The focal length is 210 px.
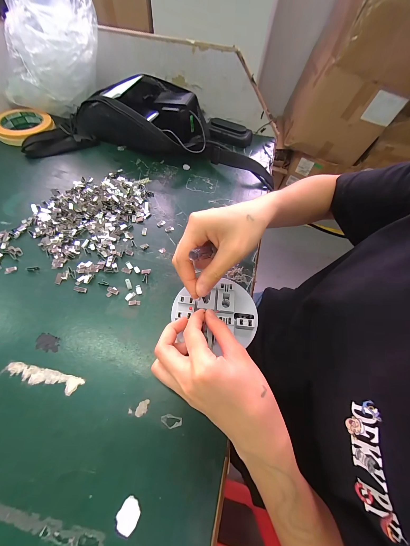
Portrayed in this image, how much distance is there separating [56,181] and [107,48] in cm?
32.7

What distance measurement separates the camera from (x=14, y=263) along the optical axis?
0.286 metres

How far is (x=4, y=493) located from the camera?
0.573 ft

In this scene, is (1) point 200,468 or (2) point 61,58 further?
(2) point 61,58

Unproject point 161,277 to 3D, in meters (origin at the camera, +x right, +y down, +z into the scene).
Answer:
(-0.061, 0.007, 0.291)

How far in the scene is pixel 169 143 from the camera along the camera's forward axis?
1.249 ft

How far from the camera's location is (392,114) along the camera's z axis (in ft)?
3.358

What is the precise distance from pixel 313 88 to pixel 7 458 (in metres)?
1.547

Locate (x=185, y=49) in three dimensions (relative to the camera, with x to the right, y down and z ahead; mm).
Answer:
(-38, -446, 417)

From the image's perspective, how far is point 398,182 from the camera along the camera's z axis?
0.781 ft

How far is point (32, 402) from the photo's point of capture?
20.9 cm

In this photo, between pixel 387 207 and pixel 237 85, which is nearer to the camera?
pixel 387 207

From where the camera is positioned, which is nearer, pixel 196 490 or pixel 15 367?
pixel 196 490

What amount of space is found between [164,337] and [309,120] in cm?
138.5

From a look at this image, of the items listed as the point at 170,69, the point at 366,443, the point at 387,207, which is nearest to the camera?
the point at 366,443

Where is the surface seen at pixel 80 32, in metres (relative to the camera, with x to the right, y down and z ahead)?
(-0.219, -0.423, 0.368)

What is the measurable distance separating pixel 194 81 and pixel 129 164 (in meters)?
0.236

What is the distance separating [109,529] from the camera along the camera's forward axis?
17.0 cm

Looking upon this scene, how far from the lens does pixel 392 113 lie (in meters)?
1.022

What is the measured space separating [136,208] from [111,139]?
217 millimetres

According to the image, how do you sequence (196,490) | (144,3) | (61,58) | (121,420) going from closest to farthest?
1. (196,490)
2. (121,420)
3. (61,58)
4. (144,3)

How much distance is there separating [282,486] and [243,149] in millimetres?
540

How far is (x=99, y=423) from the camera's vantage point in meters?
0.204
